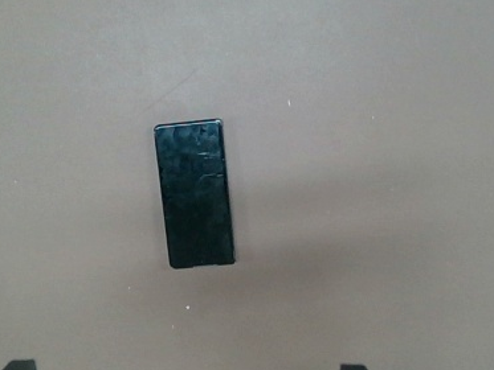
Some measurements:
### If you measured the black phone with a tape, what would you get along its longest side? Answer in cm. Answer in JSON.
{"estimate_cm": 15.6}

